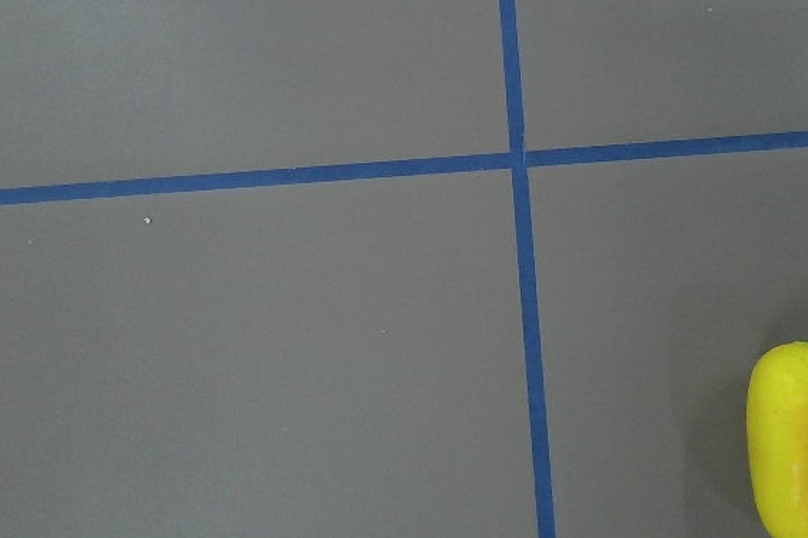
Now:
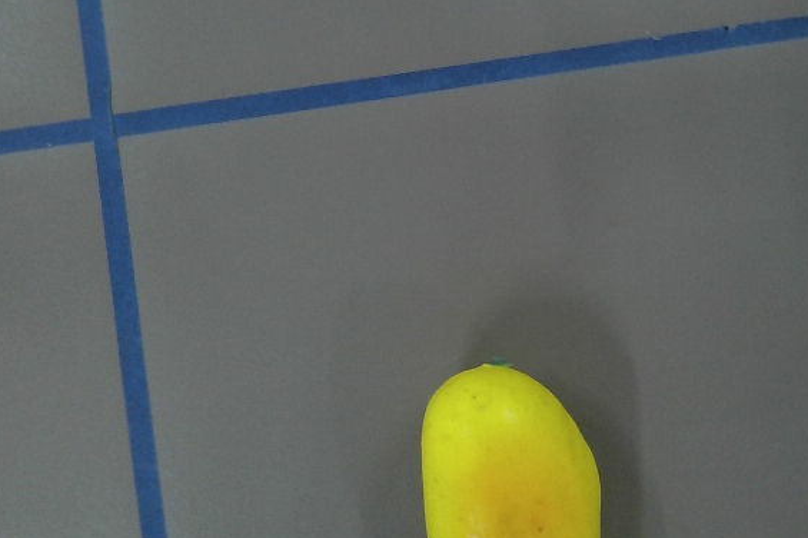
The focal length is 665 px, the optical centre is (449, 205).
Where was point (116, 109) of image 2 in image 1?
[527, 148]
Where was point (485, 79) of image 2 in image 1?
[786, 145]
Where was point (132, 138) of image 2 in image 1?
[537, 168]
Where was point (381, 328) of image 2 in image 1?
[703, 313]
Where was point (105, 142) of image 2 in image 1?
[518, 169]
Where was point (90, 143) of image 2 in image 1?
[509, 170]
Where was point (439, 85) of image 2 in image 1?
[753, 146]
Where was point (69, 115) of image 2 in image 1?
[496, 149]
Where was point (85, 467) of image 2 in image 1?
[493, 390]
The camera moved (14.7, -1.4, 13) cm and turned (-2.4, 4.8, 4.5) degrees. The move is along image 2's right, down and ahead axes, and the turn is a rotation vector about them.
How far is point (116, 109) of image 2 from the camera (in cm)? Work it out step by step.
In image 1: (527, 148)
Lens distortion: small
Without the rotation = (527, 148) rotated by (2.4, -4.8, -4.5) degrees = (465, 116)
Disparity in x = 465 - 116 = 349 px
Pixels from centre = 465 - 449 = 16 px
Depth = (focal length × move right - pixels from centre × move ahead) / disparity = (665 × 14.7 - 16 × 13) / 349 = (9775.5 - 208) / 349 = 9567.5 / 349 = 27.4 cm
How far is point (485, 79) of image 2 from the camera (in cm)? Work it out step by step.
In image 1: (786, 145)
Lens distortion: small
Without the rotation = (786, 145) rotated by (2.4, -4.8, -4.5) degrees = (714, 96)
Disparity in x = 714 - 485 = 229 px
Pixels from centre = 714 - 449 = 265 px
Depth = (focal length × move right - pixels from centre × move ahead) / disparity = (665 × 14.7 - 265 × 13) / 229 = (9775.5 - 3445) / 229 = 6330.5 / 229 = 27.6 cm
